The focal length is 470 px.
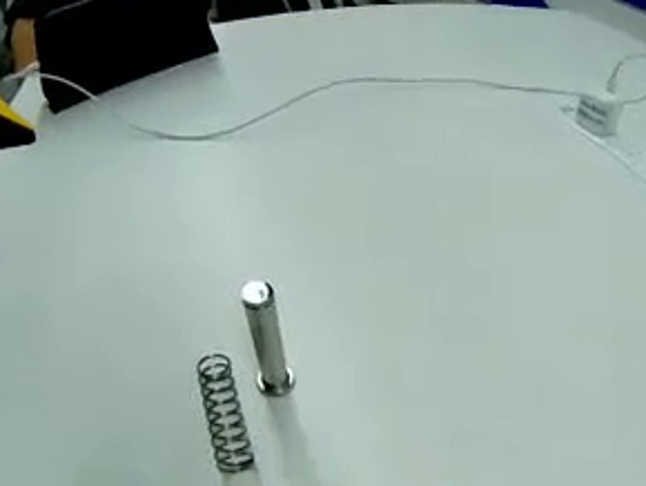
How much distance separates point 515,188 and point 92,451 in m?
0.306

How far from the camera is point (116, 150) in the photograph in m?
0.376

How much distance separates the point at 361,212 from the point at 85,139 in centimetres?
28.4

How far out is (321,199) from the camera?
30.5 centimetres

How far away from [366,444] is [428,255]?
0.121 metres

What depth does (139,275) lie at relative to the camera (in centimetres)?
25.7

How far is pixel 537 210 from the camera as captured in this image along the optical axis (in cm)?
29.4

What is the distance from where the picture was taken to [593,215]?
289 millimetres

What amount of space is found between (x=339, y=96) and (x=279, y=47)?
0.184 meters

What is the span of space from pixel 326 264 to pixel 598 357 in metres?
0.153

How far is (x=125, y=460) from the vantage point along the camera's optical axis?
17.1 cm

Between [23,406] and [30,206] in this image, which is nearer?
[23,406]

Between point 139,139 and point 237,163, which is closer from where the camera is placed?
point 237,163

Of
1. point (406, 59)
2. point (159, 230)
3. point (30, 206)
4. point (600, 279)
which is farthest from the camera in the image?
point (406, 59)

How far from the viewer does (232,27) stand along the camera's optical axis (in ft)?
2.186

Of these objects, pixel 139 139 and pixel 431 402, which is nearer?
pixel 431 402

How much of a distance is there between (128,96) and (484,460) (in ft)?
1.597

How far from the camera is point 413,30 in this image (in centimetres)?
63.7

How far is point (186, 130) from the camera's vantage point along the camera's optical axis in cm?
39.3

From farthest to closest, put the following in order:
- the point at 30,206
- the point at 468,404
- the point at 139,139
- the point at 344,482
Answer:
the point at 139,139
the point at 30,206
the point at 468,404
the point at 344,482

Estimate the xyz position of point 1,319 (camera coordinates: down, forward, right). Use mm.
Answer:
(41, 231, -195)

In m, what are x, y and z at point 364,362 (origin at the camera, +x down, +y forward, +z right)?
(0.054, 0.208, 0.018)

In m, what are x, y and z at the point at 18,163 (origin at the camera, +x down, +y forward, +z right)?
(-0.080, 0.378, -0.293)
